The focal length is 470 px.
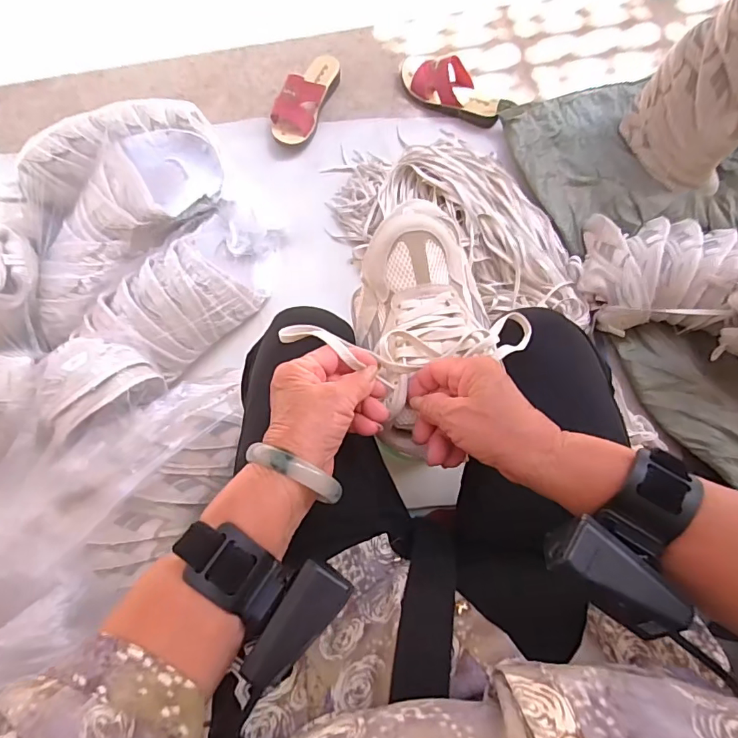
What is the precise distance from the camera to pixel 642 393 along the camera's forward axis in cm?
83.5

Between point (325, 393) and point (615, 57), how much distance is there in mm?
1217

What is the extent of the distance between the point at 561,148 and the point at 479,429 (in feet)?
2.993

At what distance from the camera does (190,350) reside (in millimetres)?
794

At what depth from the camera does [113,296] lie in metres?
0.724

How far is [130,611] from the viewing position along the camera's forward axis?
242 millimetres

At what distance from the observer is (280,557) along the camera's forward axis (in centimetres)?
29.2

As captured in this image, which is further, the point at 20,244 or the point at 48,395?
the point at 20,244

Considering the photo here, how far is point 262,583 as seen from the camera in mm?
272

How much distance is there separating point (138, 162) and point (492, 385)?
0.787 meters

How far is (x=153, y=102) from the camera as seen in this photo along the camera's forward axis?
0.811 meters

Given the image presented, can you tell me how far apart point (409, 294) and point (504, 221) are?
0.485 metres

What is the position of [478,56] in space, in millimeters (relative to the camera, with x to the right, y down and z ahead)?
(246, -703, 1061)

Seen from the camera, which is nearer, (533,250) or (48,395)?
(48,395)

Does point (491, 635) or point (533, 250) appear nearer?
point (491, 635)

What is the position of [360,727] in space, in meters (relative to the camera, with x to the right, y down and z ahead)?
(-0.004, 0.154, 0.203)

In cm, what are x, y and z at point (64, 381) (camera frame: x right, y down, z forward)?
(-40.2, 1.7, 62.2)

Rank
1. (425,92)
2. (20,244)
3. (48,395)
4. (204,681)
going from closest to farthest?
(204,681)
(48,395)
(20,244)
(425,92)

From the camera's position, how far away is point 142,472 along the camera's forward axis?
623 mm

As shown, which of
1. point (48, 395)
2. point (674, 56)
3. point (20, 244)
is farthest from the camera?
point (674, 56)

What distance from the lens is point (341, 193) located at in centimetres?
94.1

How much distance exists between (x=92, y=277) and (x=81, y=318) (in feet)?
0.239

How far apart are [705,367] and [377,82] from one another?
34.60 inches
